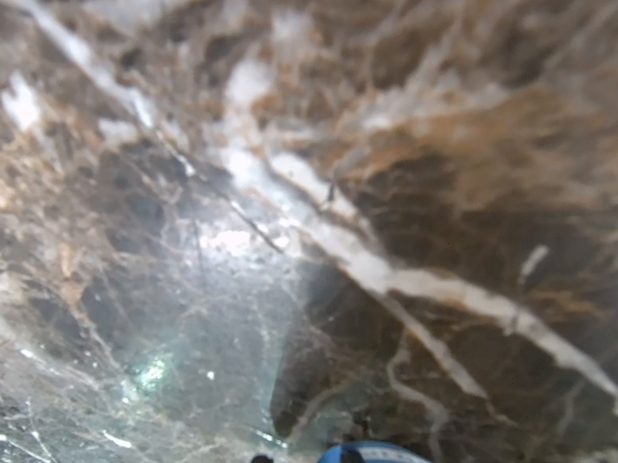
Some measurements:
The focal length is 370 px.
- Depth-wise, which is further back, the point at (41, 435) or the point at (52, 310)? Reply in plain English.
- the point at (41, 435)
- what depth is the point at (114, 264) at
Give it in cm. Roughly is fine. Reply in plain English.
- Approximately 8 cm.
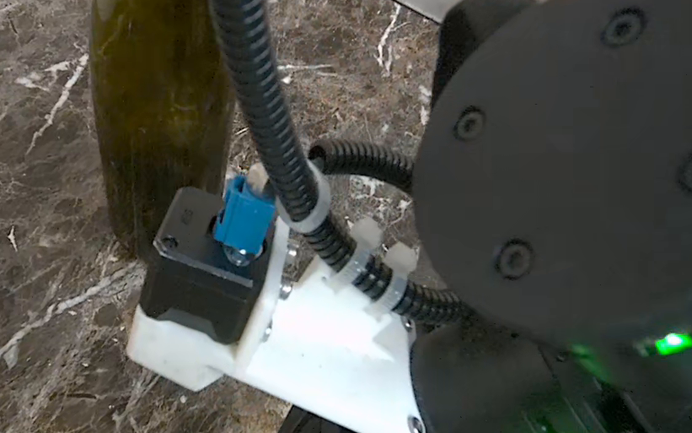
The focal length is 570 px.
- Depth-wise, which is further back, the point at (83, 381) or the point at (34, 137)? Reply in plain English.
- the point at (34, 137)
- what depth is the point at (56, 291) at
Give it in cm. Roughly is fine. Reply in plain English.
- Approximately 34 cm.
